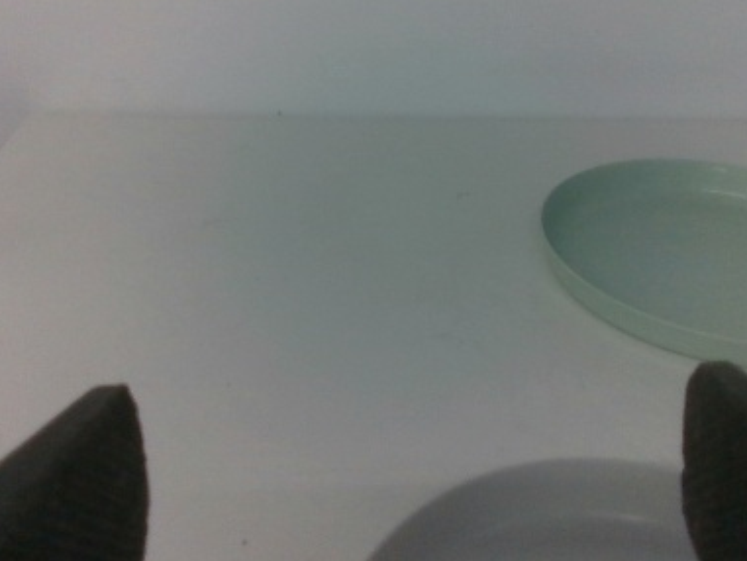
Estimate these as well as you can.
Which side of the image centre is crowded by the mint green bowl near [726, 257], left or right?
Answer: Right
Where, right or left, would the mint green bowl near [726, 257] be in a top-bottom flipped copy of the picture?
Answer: Right
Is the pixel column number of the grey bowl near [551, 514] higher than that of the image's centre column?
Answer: Yes
